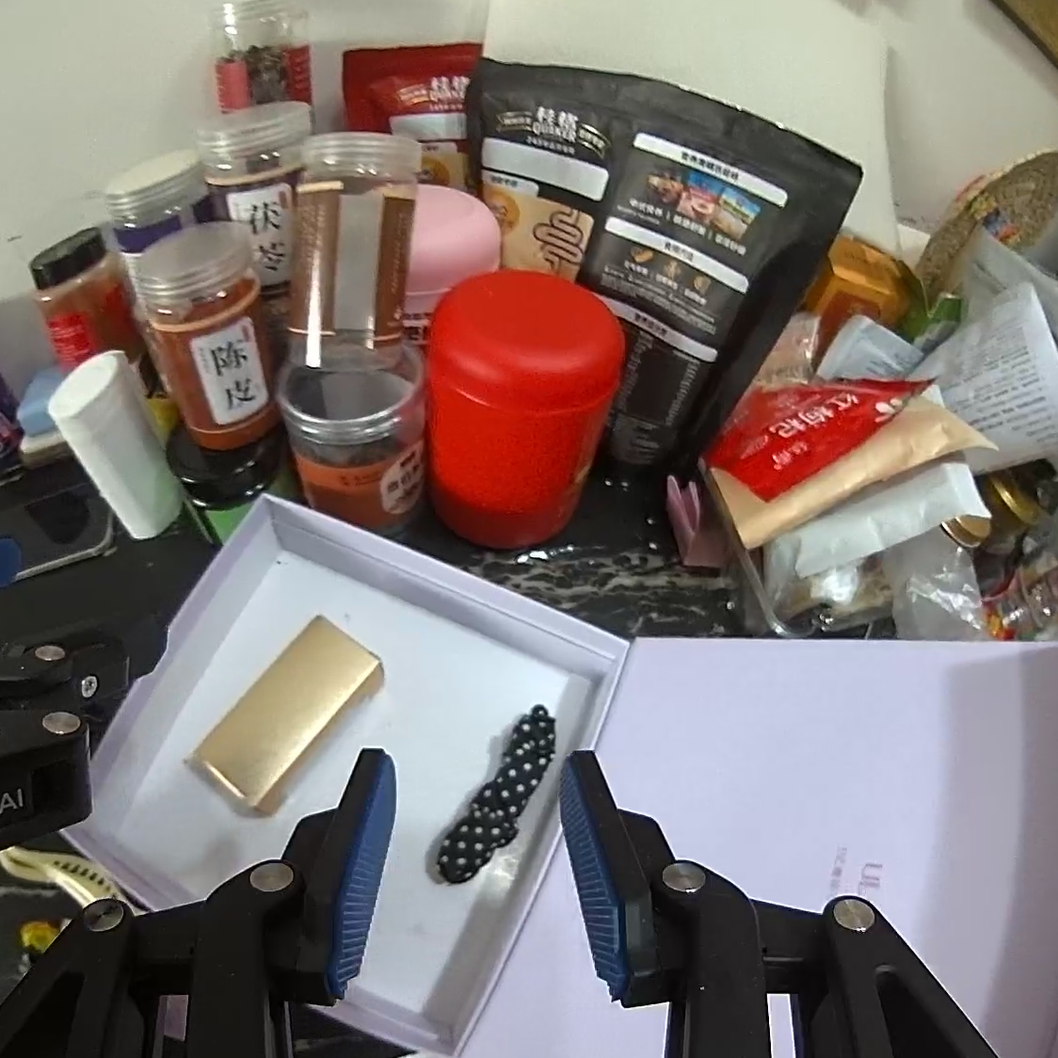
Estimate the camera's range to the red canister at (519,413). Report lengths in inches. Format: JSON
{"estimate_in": 10}

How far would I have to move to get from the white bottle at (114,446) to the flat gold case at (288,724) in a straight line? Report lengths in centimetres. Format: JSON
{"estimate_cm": 20}

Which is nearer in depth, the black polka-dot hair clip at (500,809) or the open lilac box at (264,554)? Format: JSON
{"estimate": "black polka-dot hair clip"}

